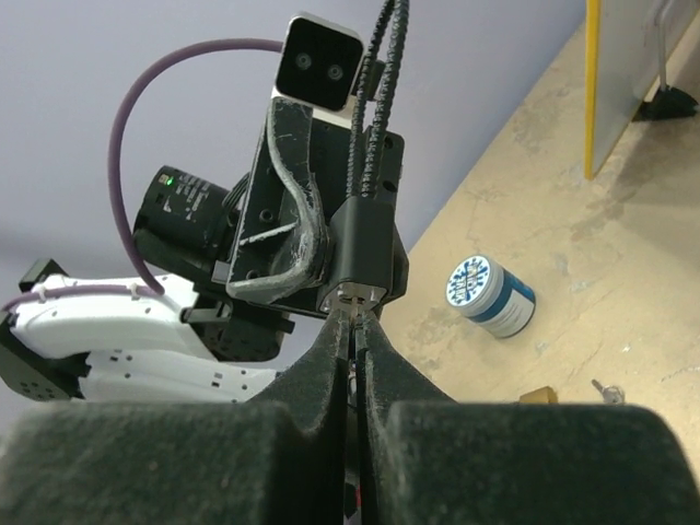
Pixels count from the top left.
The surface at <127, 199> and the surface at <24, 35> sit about 23 centimeters from each other.
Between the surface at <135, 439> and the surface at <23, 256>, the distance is 79 centimeters.
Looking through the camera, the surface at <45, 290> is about 42 centimeters away.
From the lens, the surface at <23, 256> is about 68 centimeters away.
